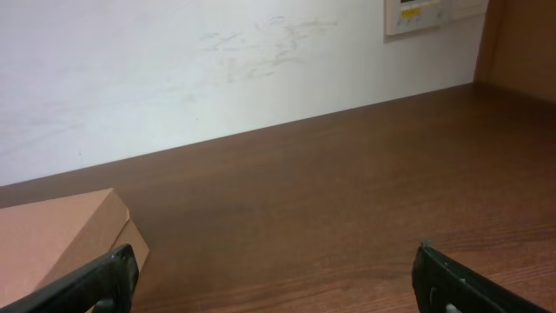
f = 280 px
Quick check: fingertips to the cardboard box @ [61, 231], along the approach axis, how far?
123 mm.
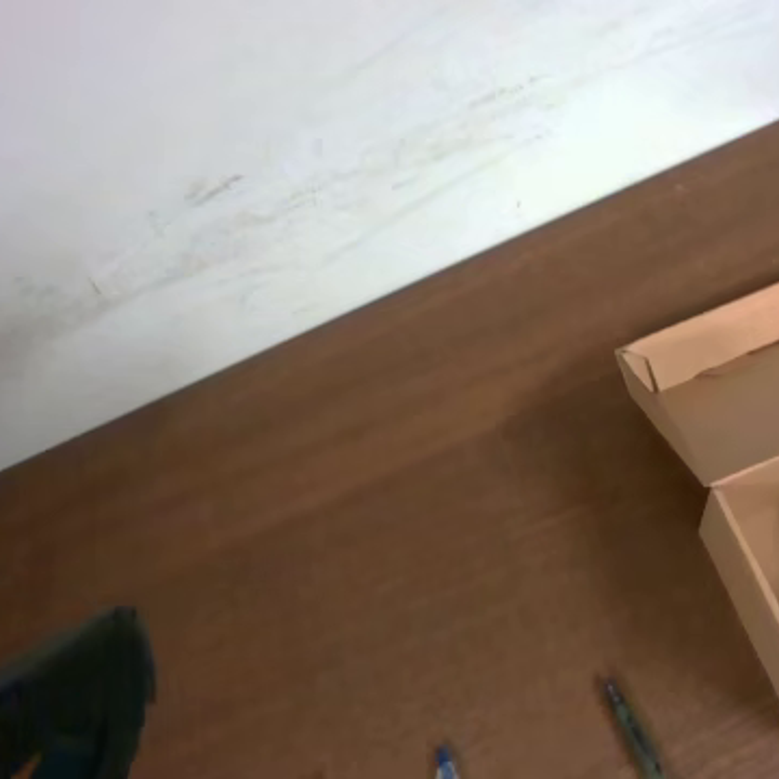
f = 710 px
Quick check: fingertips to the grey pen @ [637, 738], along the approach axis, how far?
215 mm.
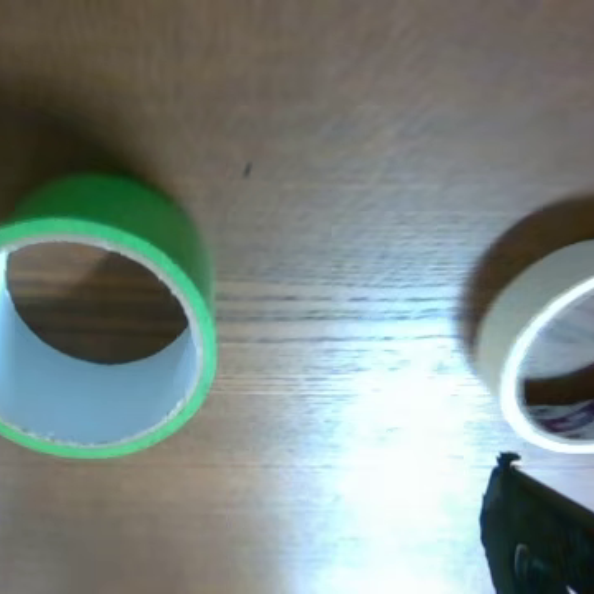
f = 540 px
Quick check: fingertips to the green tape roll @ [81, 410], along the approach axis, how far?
95 mm.
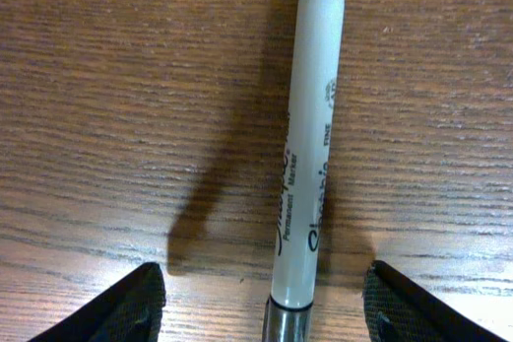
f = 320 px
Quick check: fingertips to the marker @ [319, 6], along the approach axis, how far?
12 mm.
